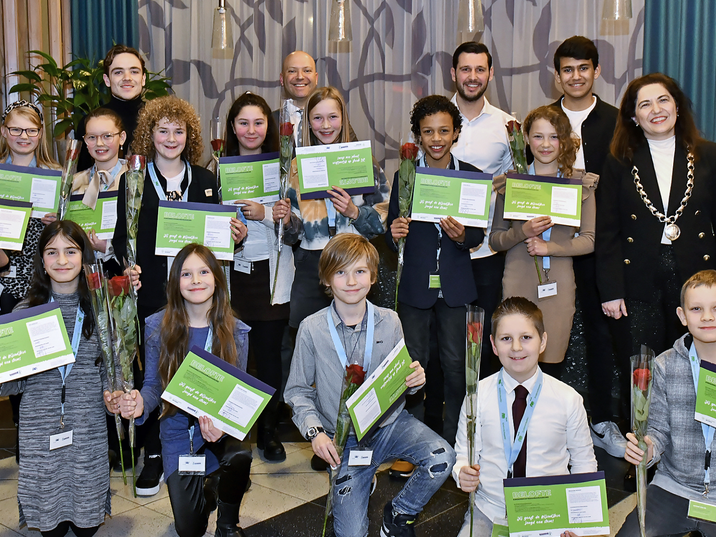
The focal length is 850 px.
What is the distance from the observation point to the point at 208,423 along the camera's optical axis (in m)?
2.73

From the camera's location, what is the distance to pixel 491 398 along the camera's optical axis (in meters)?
2.78

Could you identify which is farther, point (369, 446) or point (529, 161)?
point (529, 161)

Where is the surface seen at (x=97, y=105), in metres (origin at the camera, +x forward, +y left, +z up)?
(5.39, 1.67, 1.04)

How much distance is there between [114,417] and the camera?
367 centimetres

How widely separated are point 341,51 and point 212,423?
4.02m

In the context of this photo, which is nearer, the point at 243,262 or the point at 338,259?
the point at 338,259

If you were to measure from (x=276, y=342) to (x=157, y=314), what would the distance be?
823 mm

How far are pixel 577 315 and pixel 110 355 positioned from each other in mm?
2350

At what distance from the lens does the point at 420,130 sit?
142 inches

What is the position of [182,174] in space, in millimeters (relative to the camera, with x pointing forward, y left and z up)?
(3664, 761, 407)

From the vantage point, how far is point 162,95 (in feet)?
18.3

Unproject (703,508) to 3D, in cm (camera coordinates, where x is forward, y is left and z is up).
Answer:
(272, -108, -75)

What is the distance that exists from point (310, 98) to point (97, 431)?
1697 mm

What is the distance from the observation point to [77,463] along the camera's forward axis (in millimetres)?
3005

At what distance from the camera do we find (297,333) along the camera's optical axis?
325 centimetres

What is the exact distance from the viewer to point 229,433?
8.88 feet

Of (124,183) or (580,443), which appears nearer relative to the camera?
(580,443)

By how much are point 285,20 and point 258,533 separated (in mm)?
5012

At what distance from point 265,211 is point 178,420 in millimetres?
1048

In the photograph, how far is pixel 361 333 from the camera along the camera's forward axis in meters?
3.08
